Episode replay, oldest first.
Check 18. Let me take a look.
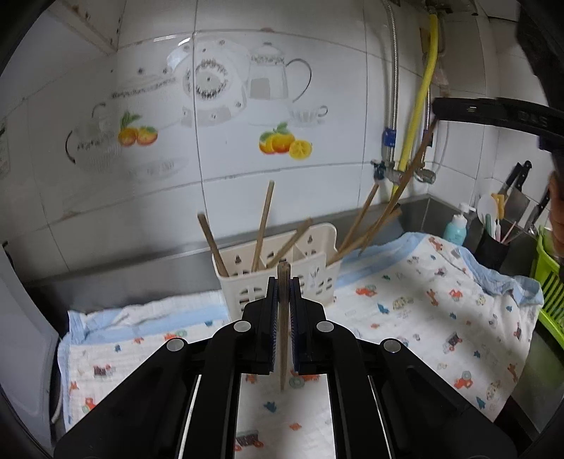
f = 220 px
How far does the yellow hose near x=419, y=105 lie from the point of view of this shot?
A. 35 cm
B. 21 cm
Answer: A
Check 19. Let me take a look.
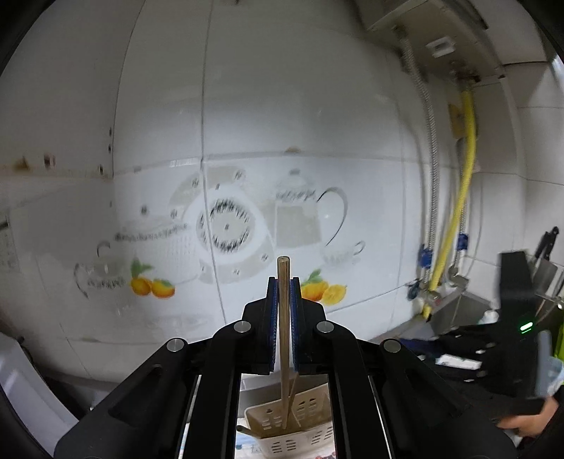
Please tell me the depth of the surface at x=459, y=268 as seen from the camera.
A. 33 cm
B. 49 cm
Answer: B
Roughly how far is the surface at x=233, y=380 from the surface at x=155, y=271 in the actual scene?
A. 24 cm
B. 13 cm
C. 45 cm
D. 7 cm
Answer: A
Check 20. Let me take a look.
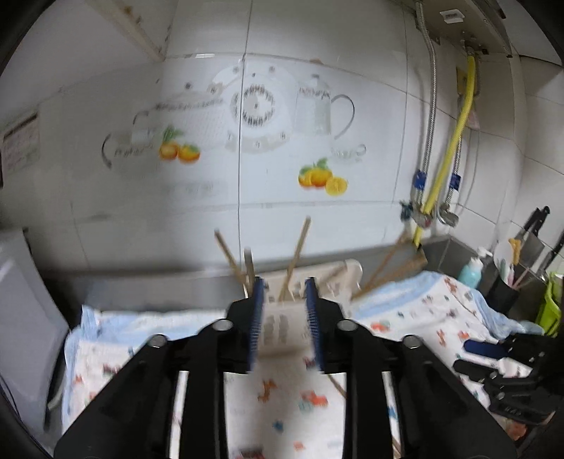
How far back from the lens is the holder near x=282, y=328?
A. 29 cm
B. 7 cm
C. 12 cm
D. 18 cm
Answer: A
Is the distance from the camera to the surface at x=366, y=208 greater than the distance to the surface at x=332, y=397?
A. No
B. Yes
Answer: B
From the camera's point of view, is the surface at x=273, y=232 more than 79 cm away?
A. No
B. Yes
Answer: A
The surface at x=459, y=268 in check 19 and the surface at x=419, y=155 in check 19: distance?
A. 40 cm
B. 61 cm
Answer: A
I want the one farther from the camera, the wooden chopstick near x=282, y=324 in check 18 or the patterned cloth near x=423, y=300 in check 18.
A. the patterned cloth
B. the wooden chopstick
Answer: A
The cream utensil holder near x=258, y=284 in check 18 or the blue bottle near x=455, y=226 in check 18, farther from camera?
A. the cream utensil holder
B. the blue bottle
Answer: B
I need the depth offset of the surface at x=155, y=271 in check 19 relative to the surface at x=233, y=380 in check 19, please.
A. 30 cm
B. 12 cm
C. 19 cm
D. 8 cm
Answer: C
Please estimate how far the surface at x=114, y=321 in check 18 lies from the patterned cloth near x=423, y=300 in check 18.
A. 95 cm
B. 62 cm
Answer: B
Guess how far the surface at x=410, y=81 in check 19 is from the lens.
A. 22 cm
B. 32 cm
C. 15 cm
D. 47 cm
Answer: B
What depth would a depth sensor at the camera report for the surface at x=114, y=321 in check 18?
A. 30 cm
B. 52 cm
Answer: A
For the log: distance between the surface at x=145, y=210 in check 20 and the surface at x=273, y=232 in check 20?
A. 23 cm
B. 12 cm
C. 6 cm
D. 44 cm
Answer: A
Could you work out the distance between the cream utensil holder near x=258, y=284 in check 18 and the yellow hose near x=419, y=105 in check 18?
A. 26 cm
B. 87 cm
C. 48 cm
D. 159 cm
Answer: C
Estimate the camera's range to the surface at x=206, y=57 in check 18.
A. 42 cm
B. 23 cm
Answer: B
